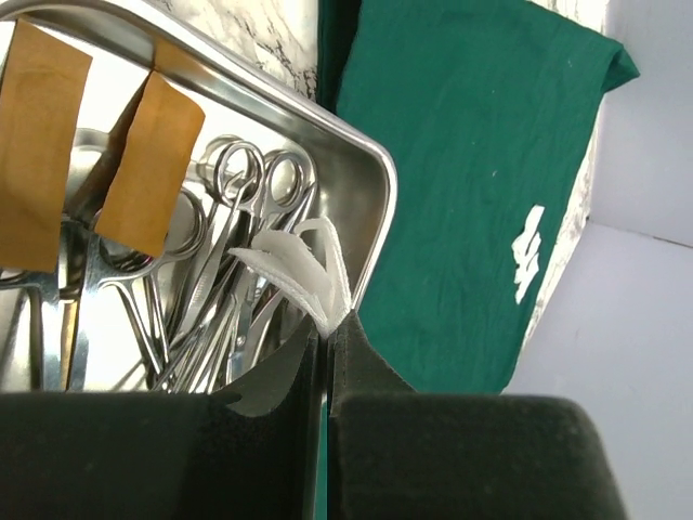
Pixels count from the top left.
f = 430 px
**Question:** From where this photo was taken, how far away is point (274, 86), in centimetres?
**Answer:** roughly 12.5cm

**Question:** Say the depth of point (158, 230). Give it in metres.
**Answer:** roughly 0.144m

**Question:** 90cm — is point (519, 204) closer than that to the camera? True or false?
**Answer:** true

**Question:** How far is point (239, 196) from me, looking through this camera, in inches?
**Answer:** roughly 6.9in

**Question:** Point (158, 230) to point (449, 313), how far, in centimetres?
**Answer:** roughly 33.7cm

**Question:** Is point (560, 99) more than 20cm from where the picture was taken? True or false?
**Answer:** true

